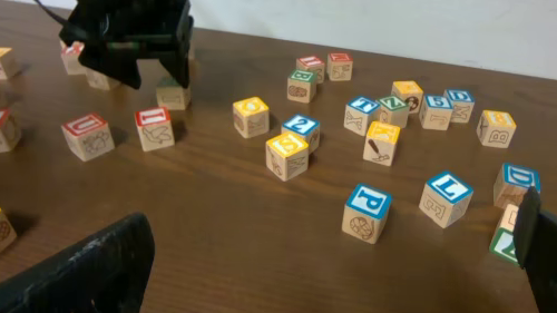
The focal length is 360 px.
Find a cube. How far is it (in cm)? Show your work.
Position in the image: (365, 212)
Edge pixels: (356, 237), (375, 189)
Span in the image = sqrt((375 - 356)^2 + (237 - 189)^2) = 52 px
Real span: about 4.1 cm
Depth = focal length * real span / span in the image = 360 * 4.1 / 52 = 28.4 cm
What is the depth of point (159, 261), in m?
0.263
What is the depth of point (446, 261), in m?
0.283
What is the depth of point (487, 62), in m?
0.595
